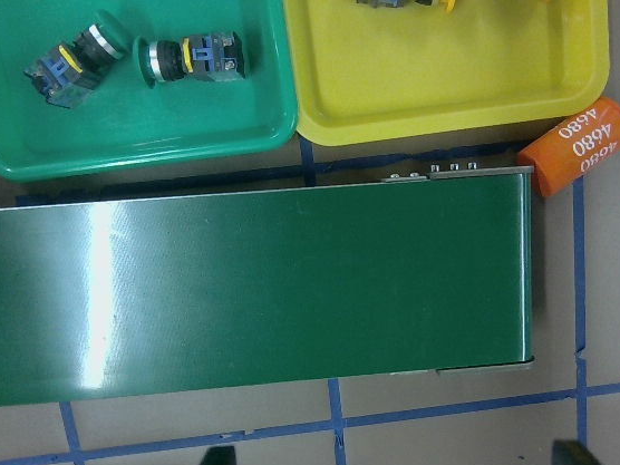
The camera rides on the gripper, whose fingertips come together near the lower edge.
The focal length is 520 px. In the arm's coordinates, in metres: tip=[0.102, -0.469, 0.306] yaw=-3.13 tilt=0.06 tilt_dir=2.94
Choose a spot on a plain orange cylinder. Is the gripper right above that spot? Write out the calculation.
Plain orange cylinder: pixel (597, 133)
Where the gripper would land: (351, 305)
Error right in the image ≈ 0.203 m
Error up in the image ≈ 0.129 m
Image right, in the arm's axes = (cos(yaw), sin(yaw)) = (cos(-3.13), sin(-3.13)) = (-1.000, -0.012)
Image up, in the arm's axes = (-sin(yaw), cos(yaw)) = (0.012, -1.000)
Move = error right · image right + error up · image up = 0.203 · (-1.000, -0.012) + 0.129 · (0.012, -1.000) = (-0.201, -0.131) m
New position = tip + move = (0.102, -0.469) + (-0.201, -0.131) = (-0.099, -0.600) m
Length of the move = √((-0.201)² + (-0.131)²) = 0.240 m
Lined up (within 0.02 m)? 0.240 ≥ 0.02, so no
